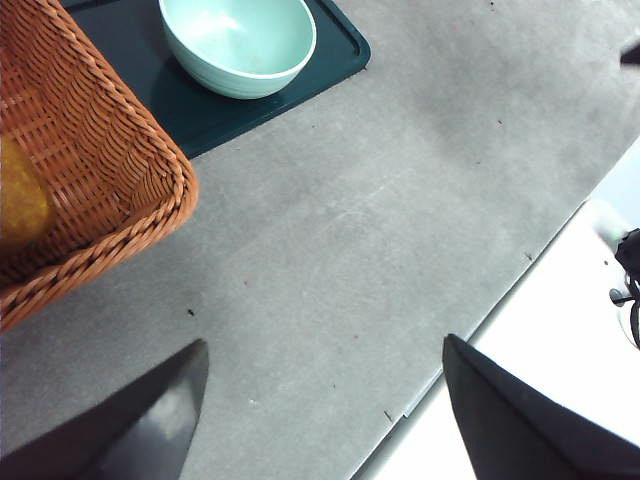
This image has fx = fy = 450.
the wicker basket located at (123, 184) lateral position vs fingertips	left by 13.6 centimetres
the bowl located at (243, 49) left-right relation to gripper	left
the bowl located at (243, 49) depth estimate	40.5 centimetres
the wicker basket located at (123, 184) z-depth	30.2 centimetres
